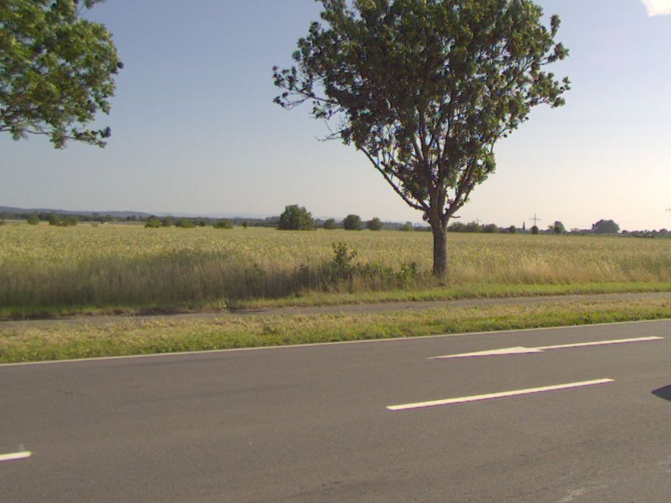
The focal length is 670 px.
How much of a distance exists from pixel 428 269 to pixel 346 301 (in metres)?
5.54

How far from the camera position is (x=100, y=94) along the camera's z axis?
1650 cm

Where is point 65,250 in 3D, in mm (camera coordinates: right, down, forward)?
(-8781, -36, 22082)

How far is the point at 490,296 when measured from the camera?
1948cm

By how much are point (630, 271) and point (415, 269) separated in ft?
36.9

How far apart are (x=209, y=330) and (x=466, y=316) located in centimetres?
494

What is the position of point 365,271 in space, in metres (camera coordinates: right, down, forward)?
(0.98, 0.62, 21.51)

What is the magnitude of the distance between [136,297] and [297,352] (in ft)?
31.0

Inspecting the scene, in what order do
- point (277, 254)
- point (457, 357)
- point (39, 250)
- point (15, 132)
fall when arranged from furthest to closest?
1. point (277, 254)
2. point (39, 250)
3. point (15, 132)
4. point (457, 357)

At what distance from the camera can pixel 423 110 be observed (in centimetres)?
2018

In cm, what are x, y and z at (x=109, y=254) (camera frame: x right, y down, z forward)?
(-733, 7, 2193)

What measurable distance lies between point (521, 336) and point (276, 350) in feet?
13.1

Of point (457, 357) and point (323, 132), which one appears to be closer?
point (457, 357)

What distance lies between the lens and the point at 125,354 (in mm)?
8612

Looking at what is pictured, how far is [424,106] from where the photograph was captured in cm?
1983

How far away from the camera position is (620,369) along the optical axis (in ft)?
25.3

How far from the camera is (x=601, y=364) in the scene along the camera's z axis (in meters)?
8.10

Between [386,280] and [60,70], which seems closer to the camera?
[60,70]

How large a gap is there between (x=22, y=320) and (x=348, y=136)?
13766 mm

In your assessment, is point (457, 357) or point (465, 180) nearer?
point (457, 357)

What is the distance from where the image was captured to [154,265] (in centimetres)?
2075

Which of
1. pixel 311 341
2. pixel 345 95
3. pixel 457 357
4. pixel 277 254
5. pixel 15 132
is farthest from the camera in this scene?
pixel 277 254

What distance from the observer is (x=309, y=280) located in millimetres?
20431
